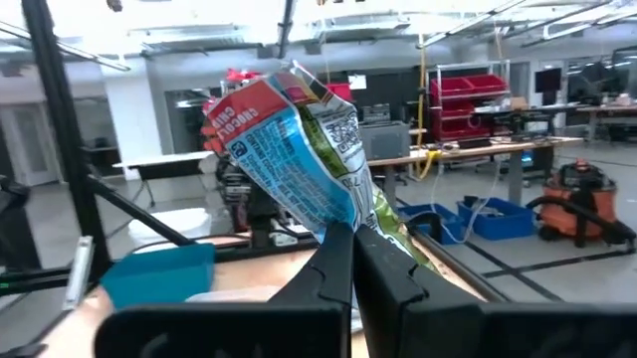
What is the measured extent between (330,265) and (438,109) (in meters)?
4.90

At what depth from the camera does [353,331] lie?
1.520 feet

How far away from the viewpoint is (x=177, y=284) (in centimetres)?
59.2

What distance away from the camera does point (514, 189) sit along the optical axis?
3.03 m

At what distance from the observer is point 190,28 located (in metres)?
4.67

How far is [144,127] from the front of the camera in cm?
480.8

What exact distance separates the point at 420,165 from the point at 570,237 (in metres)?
1.29

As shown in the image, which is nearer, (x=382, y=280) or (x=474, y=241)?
(x=382, y=280)

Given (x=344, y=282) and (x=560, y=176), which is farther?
(x=560, y=176)

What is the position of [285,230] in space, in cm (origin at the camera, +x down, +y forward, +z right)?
(12.4, 81.3, -8.8)

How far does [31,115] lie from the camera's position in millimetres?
4104

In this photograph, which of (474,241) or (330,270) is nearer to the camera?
(330,270)

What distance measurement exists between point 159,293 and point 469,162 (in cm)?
477.1

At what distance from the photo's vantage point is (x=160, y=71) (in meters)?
4.79

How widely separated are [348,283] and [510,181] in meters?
3.47

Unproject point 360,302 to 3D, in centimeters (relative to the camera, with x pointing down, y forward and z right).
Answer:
(3.4, 9.0, 1.1)

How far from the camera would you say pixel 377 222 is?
0.11m

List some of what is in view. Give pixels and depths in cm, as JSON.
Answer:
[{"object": "bar", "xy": [300, 149], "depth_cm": 10.0}, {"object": "orange shop vacuum", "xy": [571, 199], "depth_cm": 232.1}]
